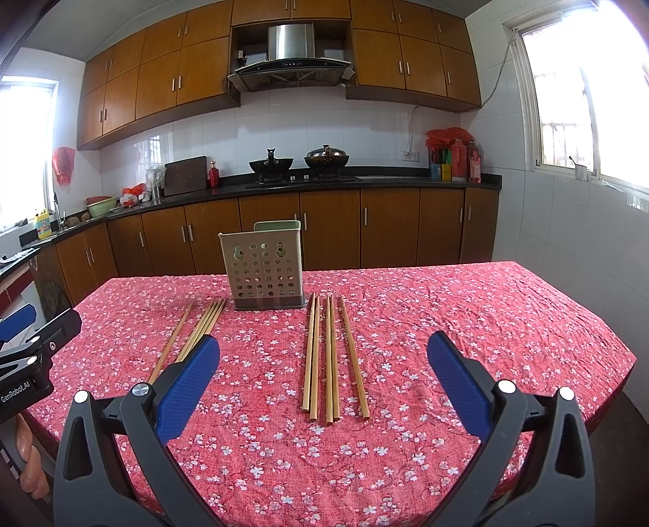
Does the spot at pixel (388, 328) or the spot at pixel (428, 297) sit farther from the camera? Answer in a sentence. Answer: The spot at pixel (428, 297), it's more distant.
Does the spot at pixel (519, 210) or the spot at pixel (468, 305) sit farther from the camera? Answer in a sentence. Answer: The spot at pixel (519, 210), it's more distant.
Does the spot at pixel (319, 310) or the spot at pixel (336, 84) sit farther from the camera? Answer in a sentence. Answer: The spot at pixel (336, 84), it's more distant.
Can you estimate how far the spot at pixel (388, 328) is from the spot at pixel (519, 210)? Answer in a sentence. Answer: That's roughly 176.1 cm.
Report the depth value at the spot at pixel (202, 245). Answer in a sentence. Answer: The spot at pixel (202, 245) sits about 153.3 cm away.
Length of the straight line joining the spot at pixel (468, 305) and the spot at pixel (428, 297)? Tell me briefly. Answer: Somewhere around 8.3 cm.
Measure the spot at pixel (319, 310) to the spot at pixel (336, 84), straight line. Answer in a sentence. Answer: I get 201.7 cm.
